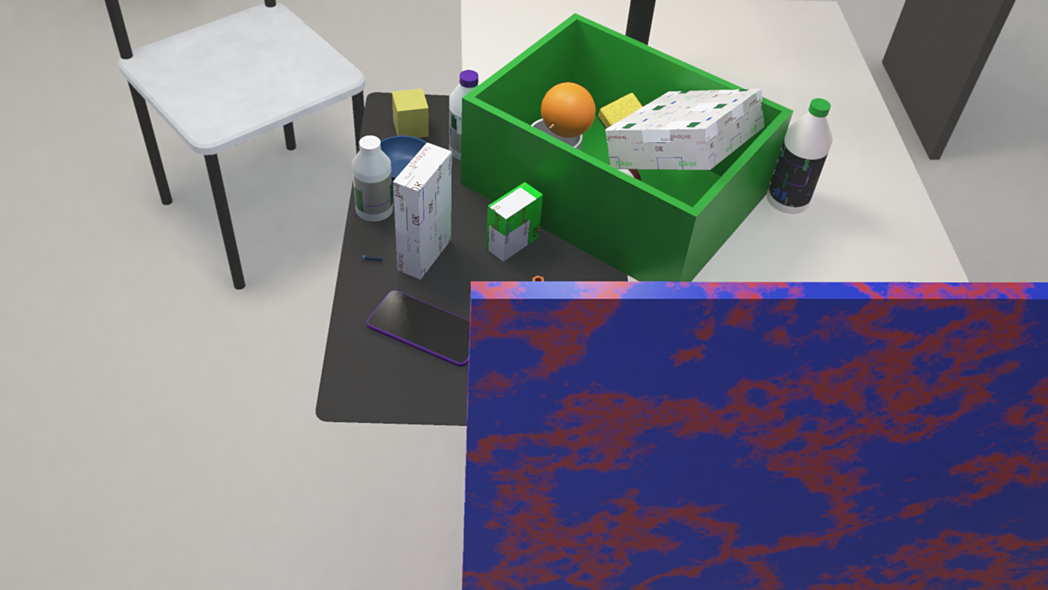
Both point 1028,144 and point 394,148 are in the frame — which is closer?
point 394,148

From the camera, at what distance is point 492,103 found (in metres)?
1.546

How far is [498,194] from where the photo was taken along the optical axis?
5.158 ft

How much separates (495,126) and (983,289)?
0.780 meters

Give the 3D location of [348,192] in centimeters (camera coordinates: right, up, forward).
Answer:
(-47.9, 27.9, 274.2)

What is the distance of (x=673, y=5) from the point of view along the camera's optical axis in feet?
6.587

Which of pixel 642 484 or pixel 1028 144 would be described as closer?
pixel 642 484

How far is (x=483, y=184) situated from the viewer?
1580 millimetres

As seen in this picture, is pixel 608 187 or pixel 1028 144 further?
pixel 1028 144

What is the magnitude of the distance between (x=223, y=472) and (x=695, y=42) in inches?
51.71

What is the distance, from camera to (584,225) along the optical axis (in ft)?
4.899

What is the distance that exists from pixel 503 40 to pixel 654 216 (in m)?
0.660

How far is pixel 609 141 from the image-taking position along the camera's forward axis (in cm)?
144.8

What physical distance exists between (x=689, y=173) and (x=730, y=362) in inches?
30.64

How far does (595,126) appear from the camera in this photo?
1.729 meters

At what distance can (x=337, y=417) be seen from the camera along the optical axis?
1300 mm

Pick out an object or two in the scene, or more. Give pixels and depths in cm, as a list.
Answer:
- box (513, 221): 145.8 cm

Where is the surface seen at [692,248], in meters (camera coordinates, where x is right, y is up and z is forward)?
(0.237, 0.065, 1.412)
